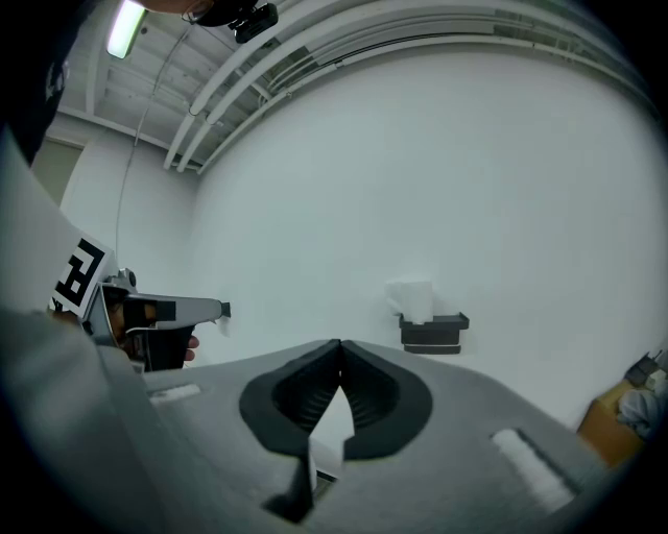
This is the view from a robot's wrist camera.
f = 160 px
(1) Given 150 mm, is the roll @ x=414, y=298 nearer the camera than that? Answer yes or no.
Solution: No
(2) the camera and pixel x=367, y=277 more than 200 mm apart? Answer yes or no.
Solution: Yes
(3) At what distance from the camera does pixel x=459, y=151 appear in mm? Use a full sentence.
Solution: Along the camera's viewing axis, pixel x=459, y=151 is 388 mm out.
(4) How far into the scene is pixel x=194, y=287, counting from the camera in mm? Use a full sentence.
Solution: The distance between the lens and pixel x=194, y=287 is 1252 mm.
